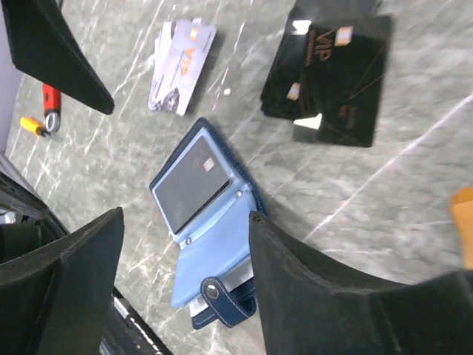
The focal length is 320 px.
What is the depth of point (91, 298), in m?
0.102
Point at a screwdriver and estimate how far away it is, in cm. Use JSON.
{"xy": [52, 120], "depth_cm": 50.4}
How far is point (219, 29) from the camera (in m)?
0.300
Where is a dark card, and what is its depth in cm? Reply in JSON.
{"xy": [348, 42], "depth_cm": 21.7}
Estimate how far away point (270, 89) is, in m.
0.256
